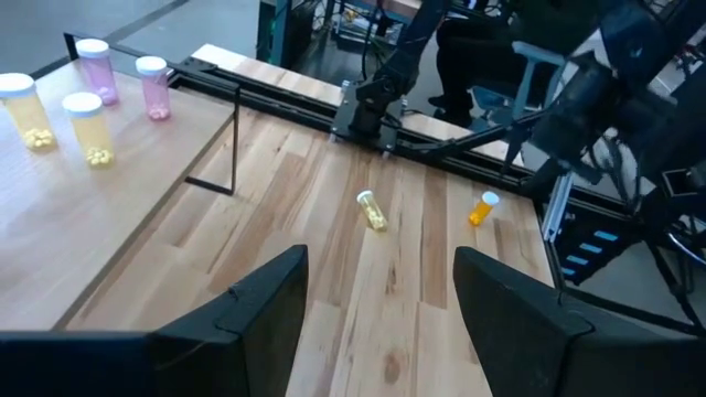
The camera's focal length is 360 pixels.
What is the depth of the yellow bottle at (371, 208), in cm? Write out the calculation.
True span: about 6.8 cm
Edges: (363, 192), (382, 231)
Apparent span = sqrt((382 - 363)^2 + (231 - 192)^2) = 43 px
Distance = focal length * true span / apparent span = 360 * 6.8 / 43 = 56.9 cm
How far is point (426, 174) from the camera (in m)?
0.675
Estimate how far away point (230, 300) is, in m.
0.069
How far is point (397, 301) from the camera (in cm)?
47.6
